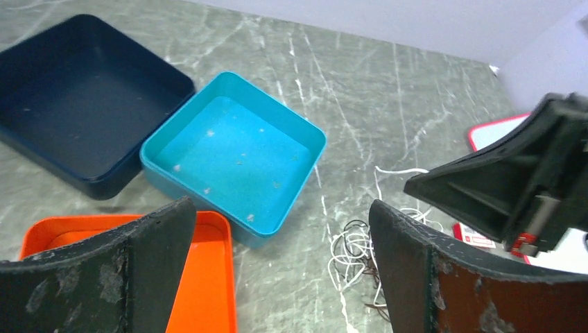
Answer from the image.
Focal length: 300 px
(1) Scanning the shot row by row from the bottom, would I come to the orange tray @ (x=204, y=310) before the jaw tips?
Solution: yes
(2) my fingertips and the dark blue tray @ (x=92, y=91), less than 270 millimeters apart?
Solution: no
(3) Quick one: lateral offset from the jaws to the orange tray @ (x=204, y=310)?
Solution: 9.3 centimeters left
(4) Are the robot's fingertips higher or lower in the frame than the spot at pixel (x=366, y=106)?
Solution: lower
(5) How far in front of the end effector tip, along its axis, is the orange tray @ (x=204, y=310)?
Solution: 0.5 centimeters
